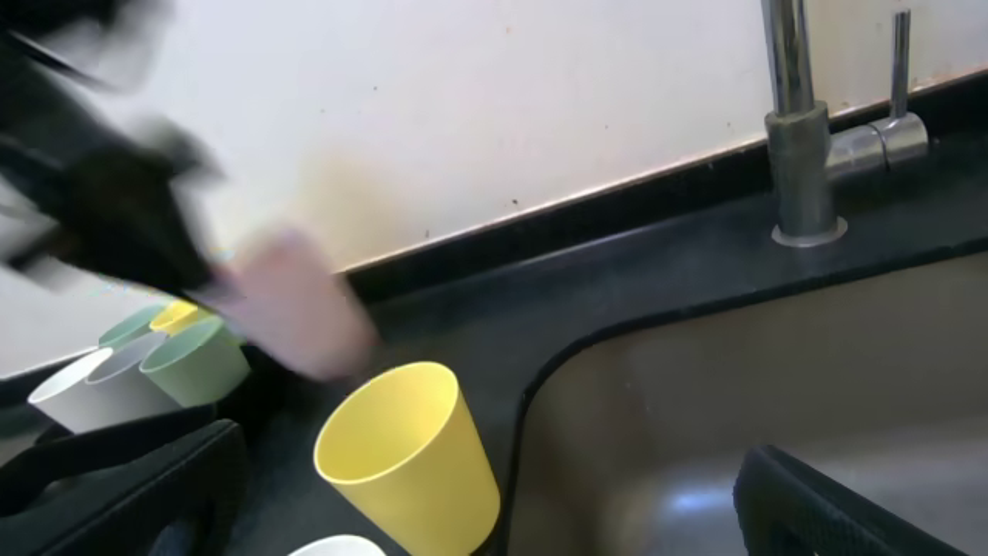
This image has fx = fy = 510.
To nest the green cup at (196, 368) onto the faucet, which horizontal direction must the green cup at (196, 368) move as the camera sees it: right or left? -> right
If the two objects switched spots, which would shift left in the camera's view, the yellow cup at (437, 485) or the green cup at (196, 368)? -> the yellow cup
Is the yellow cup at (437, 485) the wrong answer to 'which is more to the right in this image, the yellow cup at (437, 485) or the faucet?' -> yes
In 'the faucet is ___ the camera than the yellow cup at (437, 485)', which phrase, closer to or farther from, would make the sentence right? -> farther from
